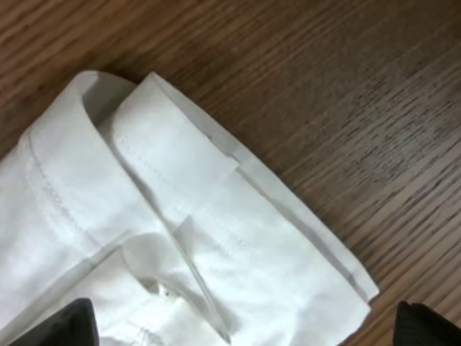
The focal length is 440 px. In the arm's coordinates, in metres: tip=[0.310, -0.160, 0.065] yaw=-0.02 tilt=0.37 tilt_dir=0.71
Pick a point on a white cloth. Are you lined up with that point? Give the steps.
White cloth: pixel (131, 214)
Spot straight below the gripper: (200, 218)
Gap right in the image ≈ -0.025 m
Gap up in the image ≈ 0.003 m
Image right, in the arm's axes = (cos(yaw), sin(yaw)) = (cos(-0.02), sin(-0.02)) = (1.000, -0.020)
Image up, in the arm's axes = (-sin(yaw), cos(yaw)) = (0.020, 1.000)
Move = gap right × image right + gap up × image up = -0.025 × (1.000, -0.020) + 0.003 × (0.020, 1.000) = (-0.025, 0.004) m
Target = tip + move = (0.310, -0.160) + (-0.025, 0.004) = (0.285, -0.156) m
Length of the move = √((-0.025)² + 0.004²) = 0.025 m
Lined up (within 0.02 m)? 0.025 ≥ 0.02, so no
